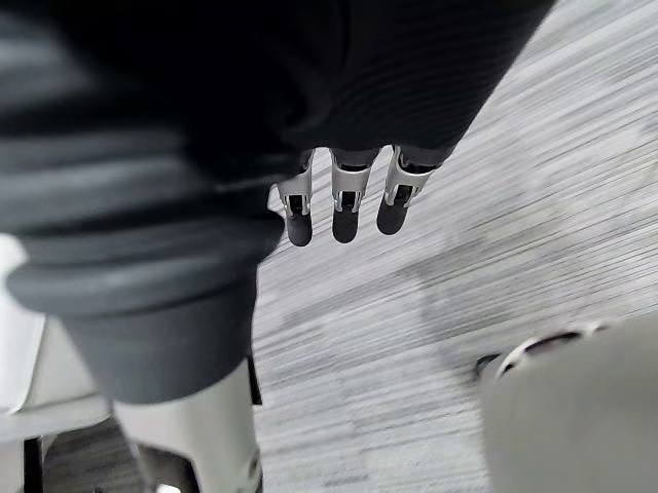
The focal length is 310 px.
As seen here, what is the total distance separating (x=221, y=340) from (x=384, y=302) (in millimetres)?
551

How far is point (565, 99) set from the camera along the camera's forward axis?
508 millimetres

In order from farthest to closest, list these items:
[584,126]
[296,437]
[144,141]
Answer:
[296,437]
[584,126]
[144,141]

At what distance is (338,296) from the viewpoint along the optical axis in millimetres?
639

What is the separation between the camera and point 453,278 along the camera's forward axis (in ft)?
1.785

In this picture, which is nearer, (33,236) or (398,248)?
(33,236)

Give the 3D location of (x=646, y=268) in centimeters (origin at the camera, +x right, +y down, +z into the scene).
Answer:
(46.4, 1.3, 43.3)

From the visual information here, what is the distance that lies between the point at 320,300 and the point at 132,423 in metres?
0.592

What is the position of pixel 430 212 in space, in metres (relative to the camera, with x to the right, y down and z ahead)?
(0.206, -0.088, 0.580)

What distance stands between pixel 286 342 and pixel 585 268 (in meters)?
0.548

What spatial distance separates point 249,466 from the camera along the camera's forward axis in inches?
3.36

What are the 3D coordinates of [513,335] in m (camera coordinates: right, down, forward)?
(0.308, 0.121, 0.493)

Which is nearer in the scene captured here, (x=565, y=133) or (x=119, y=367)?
(x=119, y=367)

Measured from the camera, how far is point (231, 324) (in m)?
0.067

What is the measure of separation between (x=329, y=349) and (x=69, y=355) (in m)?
0.493

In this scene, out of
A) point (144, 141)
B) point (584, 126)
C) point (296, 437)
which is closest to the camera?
point (144, 141)

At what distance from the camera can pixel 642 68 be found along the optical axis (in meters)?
0.466

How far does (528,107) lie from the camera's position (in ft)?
1.742

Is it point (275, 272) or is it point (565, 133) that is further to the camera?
point (275, 272)

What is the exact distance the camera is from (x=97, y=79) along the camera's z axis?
0.121 ft

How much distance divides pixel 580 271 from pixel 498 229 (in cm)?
12.9

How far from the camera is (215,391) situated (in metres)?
0.070

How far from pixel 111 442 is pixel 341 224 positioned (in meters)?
1.096
